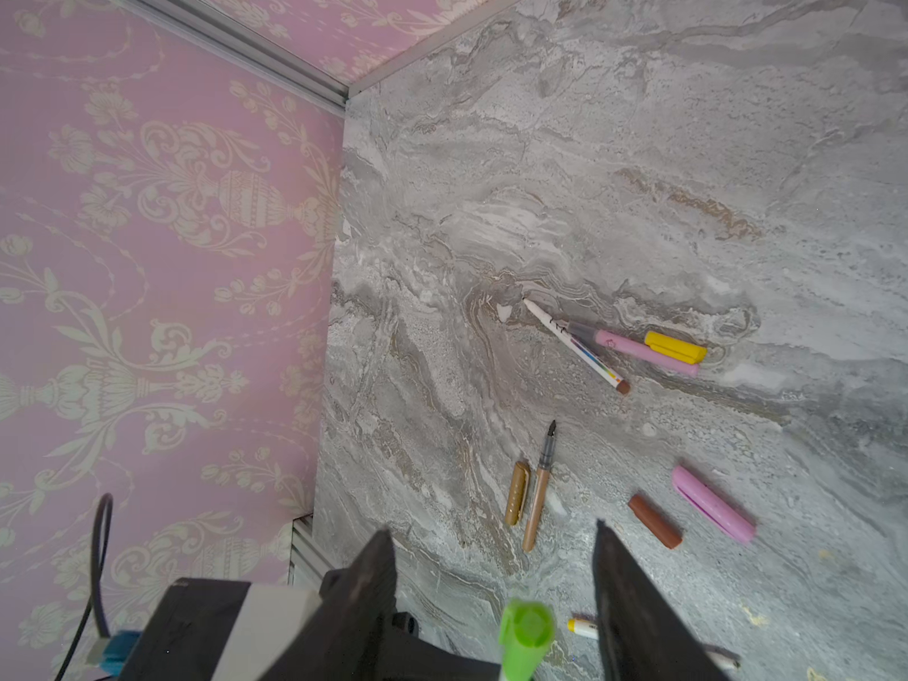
Operator: For a vector drawn from the yellow cap at pixel 670,346 to the green cap at pixel 518,622 in image coordinates, does its horizontal component point right or left?
Robot: Left.
Operator: From the camera's view, does the yellow cap at pixel 670,346 add to the count of things on the gripper's left side?
Robot: No.
Operator: Suppose someone insists the green cap at pixel 518,622 is not closer to the camera than the yellow cap at pixel 670,346. Are they wrong or right?
Robot: Wrong.
